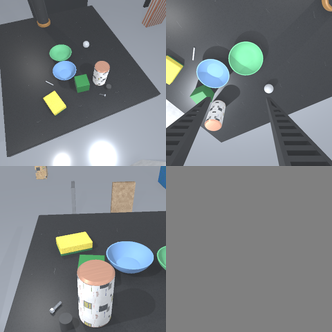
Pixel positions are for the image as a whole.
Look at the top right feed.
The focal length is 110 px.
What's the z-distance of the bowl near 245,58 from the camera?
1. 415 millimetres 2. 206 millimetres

1. 415 millimetres

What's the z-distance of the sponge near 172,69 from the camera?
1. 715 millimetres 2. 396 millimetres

2. 396 millimetres

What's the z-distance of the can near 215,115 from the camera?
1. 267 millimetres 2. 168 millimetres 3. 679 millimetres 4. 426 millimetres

4. 426 millimetres

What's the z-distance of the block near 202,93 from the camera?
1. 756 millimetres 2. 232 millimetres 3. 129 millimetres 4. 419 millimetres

4. 419 millimetres

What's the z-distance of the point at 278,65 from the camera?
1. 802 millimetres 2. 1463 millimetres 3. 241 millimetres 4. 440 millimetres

4. 440 millimetres

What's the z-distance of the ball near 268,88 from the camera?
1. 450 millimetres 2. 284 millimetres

1. 450 millimetres

